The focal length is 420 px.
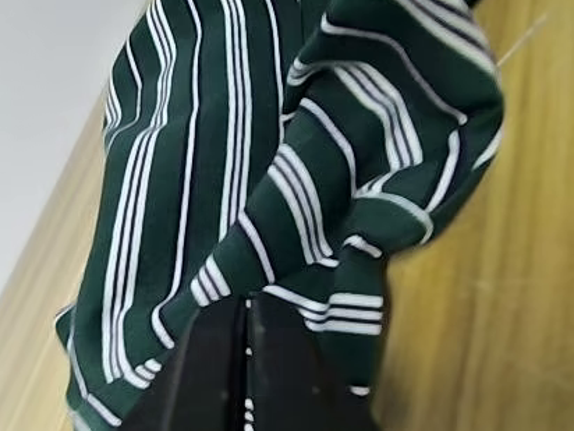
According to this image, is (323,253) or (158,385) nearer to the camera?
(158,385)

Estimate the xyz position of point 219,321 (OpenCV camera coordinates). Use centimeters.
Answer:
(-1.3, 2.0, 7.7)

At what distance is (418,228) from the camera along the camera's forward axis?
0.453 ft

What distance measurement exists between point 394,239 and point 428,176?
24 mm

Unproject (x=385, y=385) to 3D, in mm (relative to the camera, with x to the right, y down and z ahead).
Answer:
(28, 49, 122)

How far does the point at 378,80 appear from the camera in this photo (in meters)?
0.159

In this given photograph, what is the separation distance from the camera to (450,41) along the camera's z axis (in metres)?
0.146

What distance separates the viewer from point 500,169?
13.5cm

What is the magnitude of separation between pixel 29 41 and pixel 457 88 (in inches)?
29.10

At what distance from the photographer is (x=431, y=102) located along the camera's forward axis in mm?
153

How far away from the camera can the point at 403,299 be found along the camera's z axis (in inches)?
5.22

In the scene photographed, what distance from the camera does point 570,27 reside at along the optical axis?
143mm

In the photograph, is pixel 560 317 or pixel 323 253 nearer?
pixel 560 317

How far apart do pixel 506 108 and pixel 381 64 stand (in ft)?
0.139

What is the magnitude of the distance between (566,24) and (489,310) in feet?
0.308

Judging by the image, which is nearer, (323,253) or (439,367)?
(439,367)

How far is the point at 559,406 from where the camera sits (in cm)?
9.5

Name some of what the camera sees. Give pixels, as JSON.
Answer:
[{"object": "T-shirt", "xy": [346, 242]}]
